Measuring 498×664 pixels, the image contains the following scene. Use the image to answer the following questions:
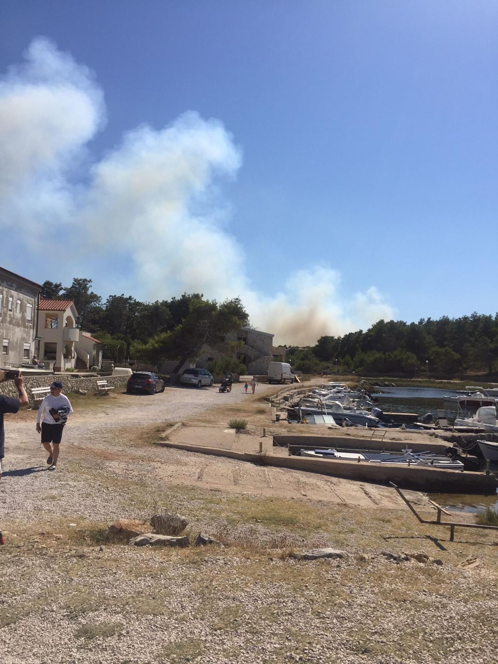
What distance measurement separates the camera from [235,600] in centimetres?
443

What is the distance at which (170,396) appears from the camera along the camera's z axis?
32.4 meters

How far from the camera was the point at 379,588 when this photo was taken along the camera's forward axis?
4945 mm

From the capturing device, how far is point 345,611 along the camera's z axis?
14.3 feet

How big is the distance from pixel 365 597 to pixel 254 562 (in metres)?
1.34

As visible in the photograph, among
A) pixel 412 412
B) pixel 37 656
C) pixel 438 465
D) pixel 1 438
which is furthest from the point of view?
pixel 412 412

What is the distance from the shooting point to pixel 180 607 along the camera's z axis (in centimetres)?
423

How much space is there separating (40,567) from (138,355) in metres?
47.8

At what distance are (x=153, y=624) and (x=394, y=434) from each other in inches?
814

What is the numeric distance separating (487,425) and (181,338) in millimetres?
30780

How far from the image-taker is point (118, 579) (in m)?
4.73

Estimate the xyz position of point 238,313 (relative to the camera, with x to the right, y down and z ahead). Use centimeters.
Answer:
(-103, -187, 4981)

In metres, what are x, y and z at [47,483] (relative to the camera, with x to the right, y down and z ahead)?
(-3.56, 2.69, 8.72)

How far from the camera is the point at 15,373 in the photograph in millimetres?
6617

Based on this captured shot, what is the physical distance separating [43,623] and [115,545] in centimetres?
198

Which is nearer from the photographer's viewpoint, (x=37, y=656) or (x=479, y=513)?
(x=37, y=656)

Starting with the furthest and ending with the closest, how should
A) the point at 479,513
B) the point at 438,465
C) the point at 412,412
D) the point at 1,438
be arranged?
the point at 412,412 → the point at 438,465 → the point at 479,513 → the point at 1,438

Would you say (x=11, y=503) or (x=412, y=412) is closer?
(x=11, y=503)

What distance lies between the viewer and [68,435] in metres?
14.6

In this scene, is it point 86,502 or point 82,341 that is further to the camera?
point 82,341

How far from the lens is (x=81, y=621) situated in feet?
12.8

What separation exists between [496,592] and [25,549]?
5097mm

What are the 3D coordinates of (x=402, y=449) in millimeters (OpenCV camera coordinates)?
(6300, 4834, 20219)
